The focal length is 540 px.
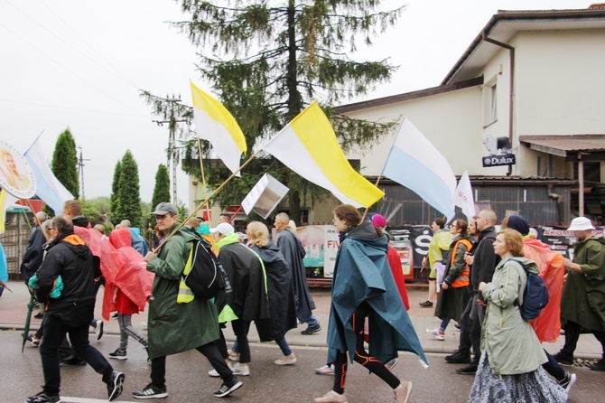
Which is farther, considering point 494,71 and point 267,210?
point 494,71

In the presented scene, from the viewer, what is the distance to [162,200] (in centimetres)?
3148

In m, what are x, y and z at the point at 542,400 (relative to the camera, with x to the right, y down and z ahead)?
(2.07, 1.72, 4.64)

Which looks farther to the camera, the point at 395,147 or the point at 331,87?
the point at 331,87

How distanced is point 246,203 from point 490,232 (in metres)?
4.52

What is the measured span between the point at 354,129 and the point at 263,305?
8995 mm

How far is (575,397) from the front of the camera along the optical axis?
17.9ft

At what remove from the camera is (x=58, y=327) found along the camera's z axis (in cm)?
508

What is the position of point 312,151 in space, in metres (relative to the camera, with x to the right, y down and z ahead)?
(0.12, -0.56, 6.01)

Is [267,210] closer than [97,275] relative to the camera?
No

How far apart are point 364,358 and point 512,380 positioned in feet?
4.23

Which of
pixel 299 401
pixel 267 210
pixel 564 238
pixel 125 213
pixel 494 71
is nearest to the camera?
pixel 299 401

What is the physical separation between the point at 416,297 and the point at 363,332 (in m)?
7.17

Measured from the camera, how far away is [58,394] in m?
5.06

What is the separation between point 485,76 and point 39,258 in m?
15.2

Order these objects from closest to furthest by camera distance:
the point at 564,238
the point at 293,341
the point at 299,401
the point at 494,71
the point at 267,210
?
the point at 299,401 → the point at 293,341 → the point at 267,210 → the point at 564,238 → the point at 494,71

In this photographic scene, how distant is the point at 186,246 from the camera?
513 cm

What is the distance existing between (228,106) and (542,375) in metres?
9.81

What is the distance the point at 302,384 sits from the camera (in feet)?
19.2

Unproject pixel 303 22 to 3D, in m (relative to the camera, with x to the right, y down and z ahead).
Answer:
(0.03, -4.35, 13.08)

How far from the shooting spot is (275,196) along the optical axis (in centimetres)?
990

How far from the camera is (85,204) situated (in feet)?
71.0

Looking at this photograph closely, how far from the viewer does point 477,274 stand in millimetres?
6000
